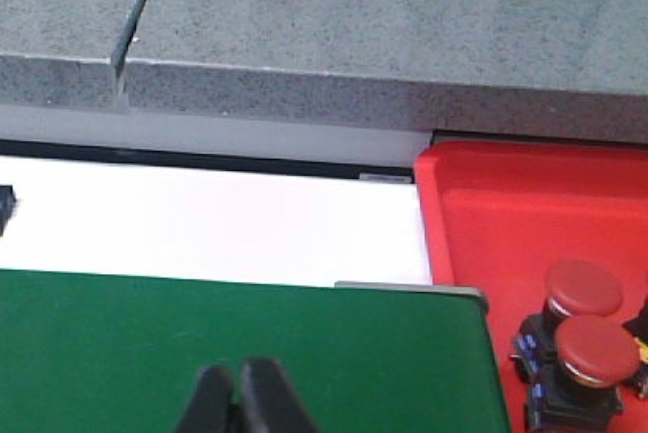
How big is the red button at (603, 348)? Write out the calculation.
Real size ≈ 3.6 cm
Opposite edges: (560, 357), (635, 342)
Apparent size = √((635 − 560)² + (357 − 342)²) = 76 px
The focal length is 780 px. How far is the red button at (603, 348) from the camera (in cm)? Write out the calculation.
Distance from the camera = focal length × real size / apparent size = 780 × 3.6 / 76 = 36.9 cm
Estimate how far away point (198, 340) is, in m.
0.38
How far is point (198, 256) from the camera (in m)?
0.52
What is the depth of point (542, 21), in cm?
57.0
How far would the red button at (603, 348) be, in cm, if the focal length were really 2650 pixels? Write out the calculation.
Distance from the camera = focal length × real size / apparent size = 2650 × 3.6 / 76 = 125.5 cm
